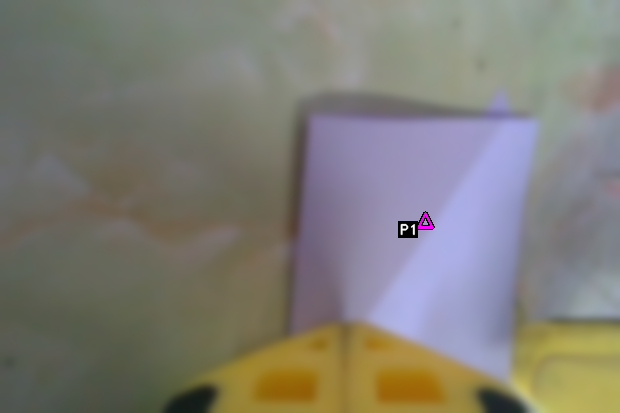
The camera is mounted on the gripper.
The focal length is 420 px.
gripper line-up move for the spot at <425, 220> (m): 0.021 to the right, 0.012 up
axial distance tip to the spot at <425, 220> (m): 0.023
